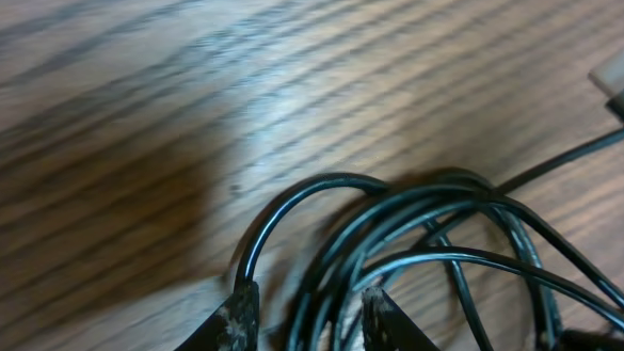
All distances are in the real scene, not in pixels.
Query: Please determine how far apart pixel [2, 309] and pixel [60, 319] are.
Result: 0.5 inches
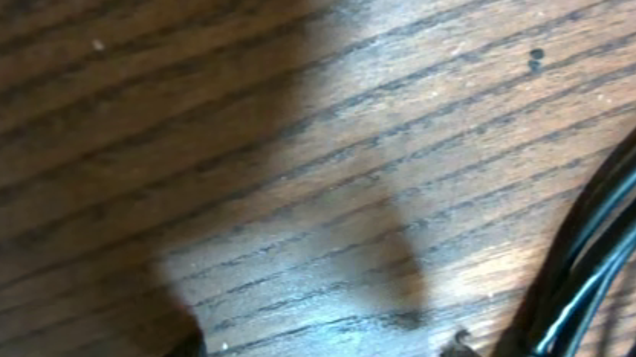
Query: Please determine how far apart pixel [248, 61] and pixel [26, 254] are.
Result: 1.9 inches
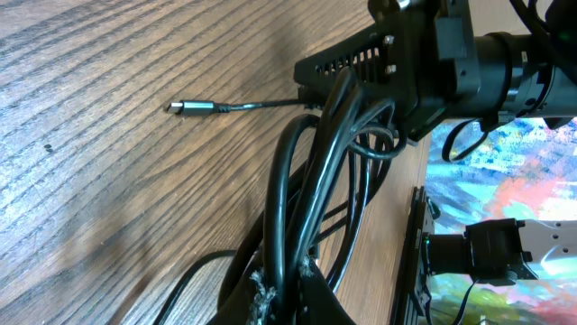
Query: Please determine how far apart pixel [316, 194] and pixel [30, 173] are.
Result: 4.8 inches
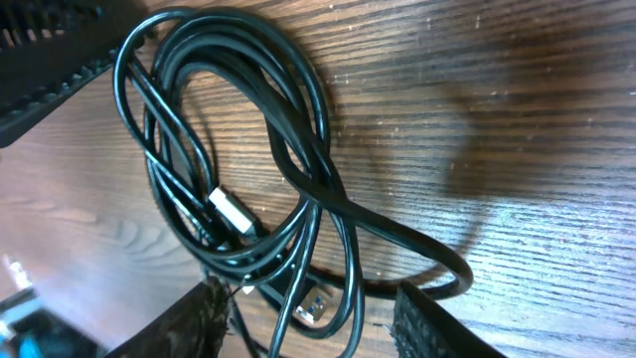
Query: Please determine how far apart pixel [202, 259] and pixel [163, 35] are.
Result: 4.6 inches
